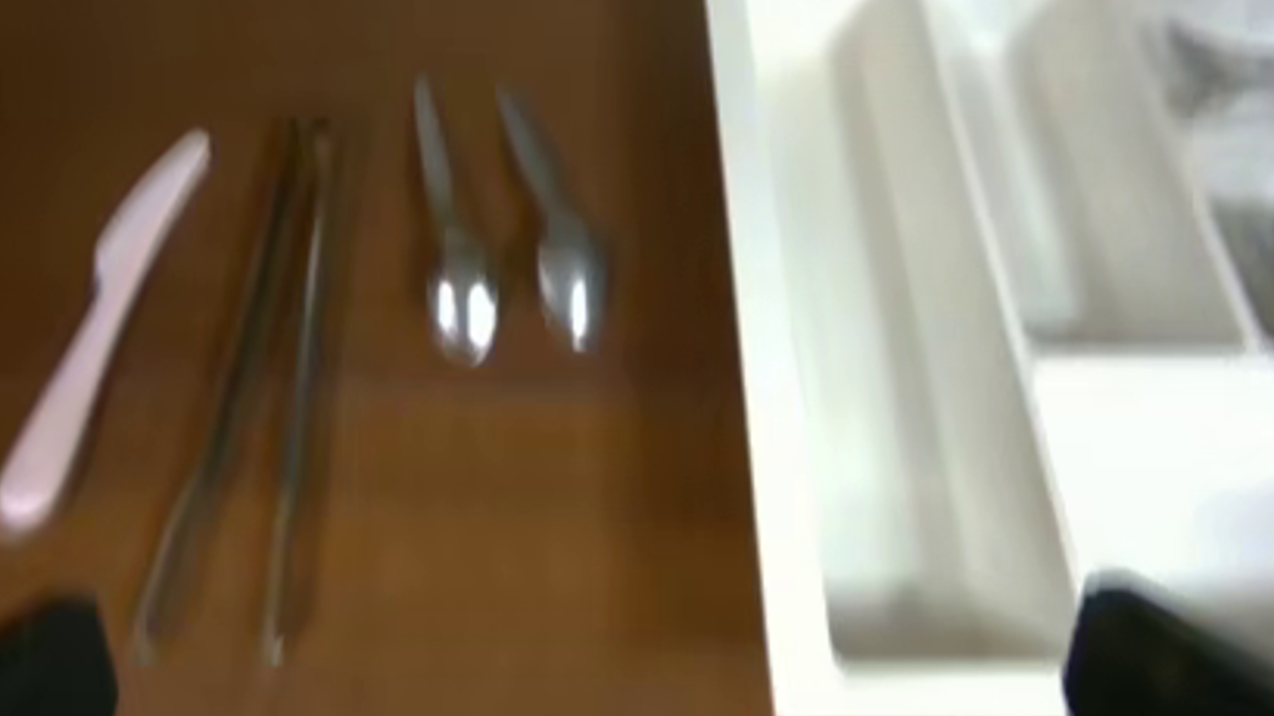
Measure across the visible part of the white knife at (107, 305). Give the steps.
True size ≈ 17.6 cm
Edge pixels: (4, 538), (181, 139)
Size in the image = √((181 − 4)² + (538 − 139)²) = 436 px
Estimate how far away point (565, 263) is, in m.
0.392
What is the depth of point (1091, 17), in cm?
44.0
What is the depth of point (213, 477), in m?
0.355
